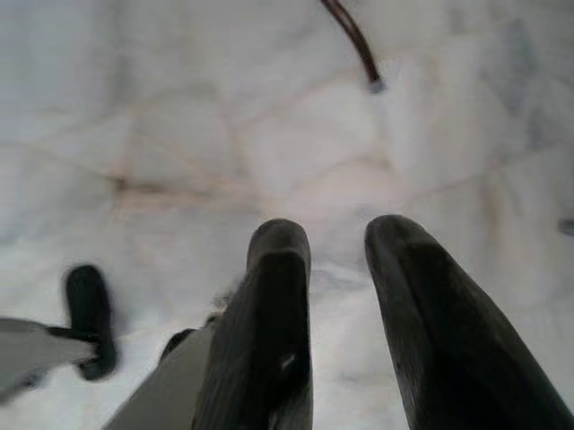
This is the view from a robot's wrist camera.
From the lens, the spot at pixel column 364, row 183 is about 0.671 m away.
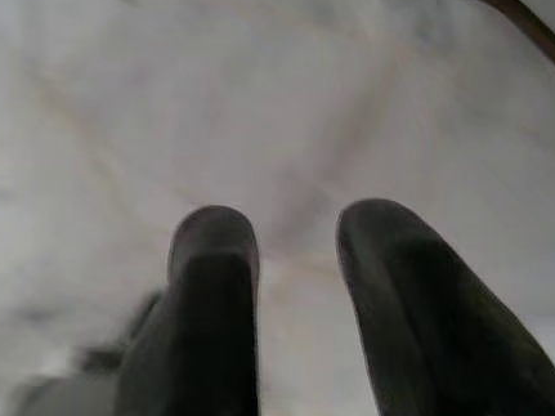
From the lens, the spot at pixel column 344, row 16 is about 0.675 m away.
